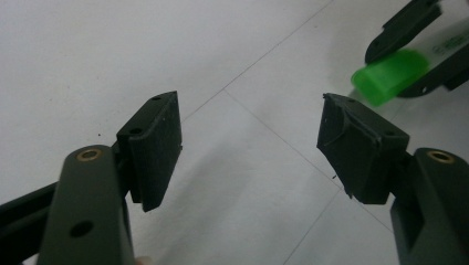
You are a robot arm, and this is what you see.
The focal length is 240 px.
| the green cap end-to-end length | 0.041 meters |
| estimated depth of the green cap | 0.137 meters |
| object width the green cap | 0.021 meters |
